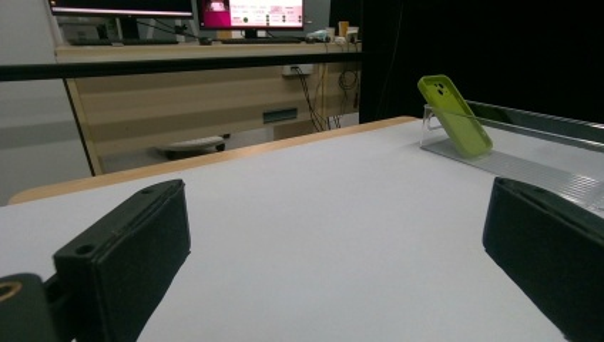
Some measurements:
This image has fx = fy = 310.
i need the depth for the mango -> This photo doesn't show any mango.
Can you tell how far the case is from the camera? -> From the viewpoint of this photo, the case is 45.8 cm away.
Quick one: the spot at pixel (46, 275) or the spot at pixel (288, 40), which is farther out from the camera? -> Of the spot at pixel (288, 40) and the spot at pixel (46, 275), the more distant from the viewpoint is the spot at pixel (288, 40).
